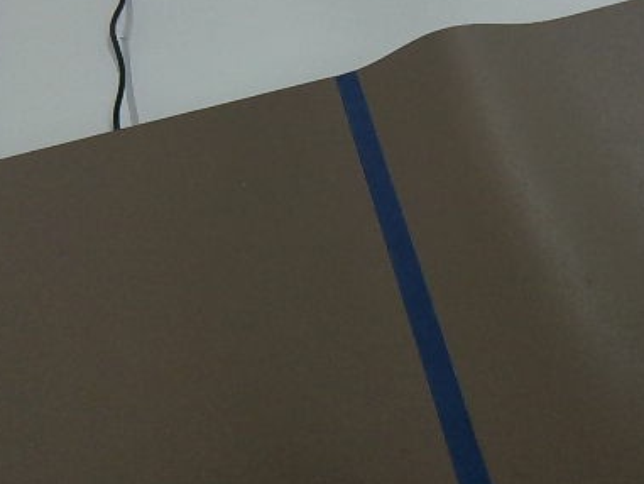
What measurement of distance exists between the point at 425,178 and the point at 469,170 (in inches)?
0.73

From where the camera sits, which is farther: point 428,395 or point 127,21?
point 127,21

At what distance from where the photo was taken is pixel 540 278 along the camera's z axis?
290 millimetres

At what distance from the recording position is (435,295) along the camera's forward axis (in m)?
0.293

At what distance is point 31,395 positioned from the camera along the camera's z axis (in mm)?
301

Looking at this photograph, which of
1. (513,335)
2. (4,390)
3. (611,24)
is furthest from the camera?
(611,24)

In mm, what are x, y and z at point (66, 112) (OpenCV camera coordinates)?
(-164, -84, 521)

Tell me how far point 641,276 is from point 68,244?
22.8cm

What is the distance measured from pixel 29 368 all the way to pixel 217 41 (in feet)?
0.973

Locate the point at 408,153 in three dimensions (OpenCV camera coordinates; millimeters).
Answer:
(36, -38, 330)

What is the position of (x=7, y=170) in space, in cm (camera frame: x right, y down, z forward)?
(-13.8, -3.2, 36.0)

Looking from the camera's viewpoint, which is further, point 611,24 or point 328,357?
point 611,24

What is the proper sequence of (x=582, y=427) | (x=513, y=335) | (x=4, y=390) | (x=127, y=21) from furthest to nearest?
(x=127, y=21) → (x=4, y=390) → (x=513, y=335) → (x=582, y=427)

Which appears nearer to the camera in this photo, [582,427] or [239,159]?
[582,427]

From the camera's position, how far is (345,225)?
0.316 meters

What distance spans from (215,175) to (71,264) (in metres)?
0.068

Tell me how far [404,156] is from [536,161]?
0.180 ft

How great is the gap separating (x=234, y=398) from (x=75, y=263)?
0.093m

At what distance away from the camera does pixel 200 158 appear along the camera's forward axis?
347mm

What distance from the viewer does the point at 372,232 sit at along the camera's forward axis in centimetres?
31.3

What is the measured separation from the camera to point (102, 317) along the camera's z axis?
1.027 feet

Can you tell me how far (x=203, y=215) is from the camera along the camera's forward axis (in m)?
0.330

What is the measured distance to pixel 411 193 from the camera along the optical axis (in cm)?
31.9
